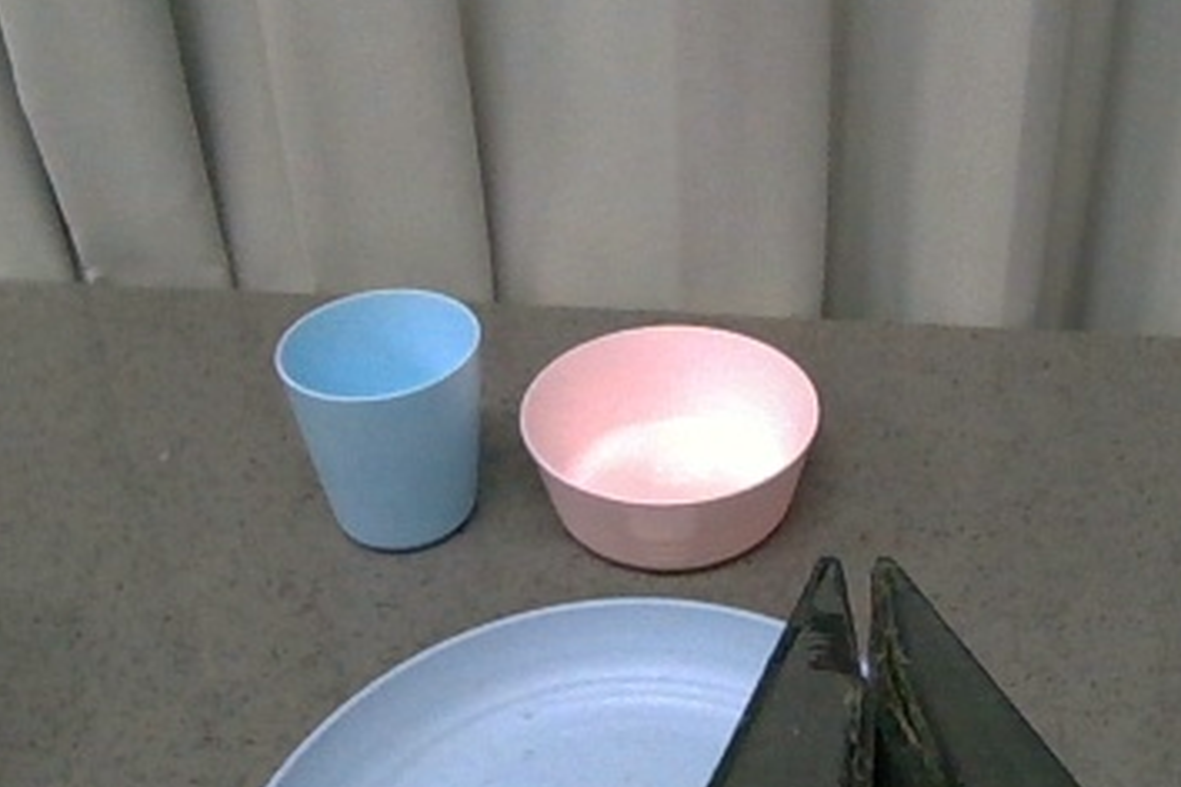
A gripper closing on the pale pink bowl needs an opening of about 11.3 centimeters.
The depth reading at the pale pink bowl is 58.1 centimeters.
